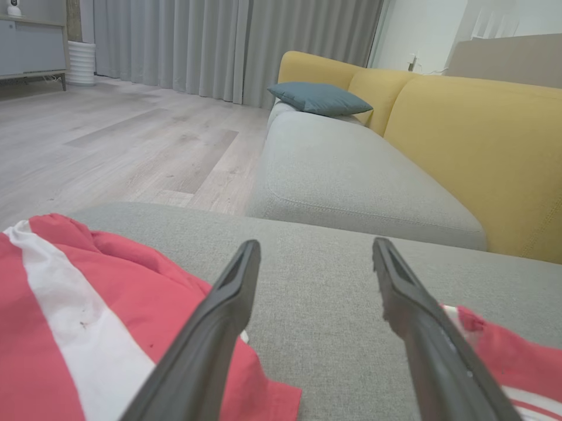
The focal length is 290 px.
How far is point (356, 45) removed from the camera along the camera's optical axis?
324.5 cm

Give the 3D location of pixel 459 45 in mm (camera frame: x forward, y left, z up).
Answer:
(1483, -984, 919)

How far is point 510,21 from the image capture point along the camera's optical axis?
1.404 m

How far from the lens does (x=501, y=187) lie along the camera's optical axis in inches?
25.49

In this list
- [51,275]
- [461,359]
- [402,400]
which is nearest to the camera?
[461,359]

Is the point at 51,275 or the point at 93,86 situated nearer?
the point at 51,275

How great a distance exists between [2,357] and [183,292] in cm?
10.8

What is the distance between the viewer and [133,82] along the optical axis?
3488 millimetres

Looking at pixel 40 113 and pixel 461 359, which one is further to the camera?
pixel 40 113

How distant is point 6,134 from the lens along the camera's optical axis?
1494mm

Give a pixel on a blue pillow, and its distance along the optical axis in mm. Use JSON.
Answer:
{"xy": [317, 99], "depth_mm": 1569}

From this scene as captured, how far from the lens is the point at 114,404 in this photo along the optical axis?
144mm

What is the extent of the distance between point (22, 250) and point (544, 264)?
69.0 centimetres

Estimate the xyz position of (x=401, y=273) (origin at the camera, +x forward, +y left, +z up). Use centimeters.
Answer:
(8.2, -3.6, -1.9)

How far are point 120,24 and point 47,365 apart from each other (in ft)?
13.294

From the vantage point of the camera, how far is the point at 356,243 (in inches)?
15.69

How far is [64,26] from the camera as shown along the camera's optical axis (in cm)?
235.0

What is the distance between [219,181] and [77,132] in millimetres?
921
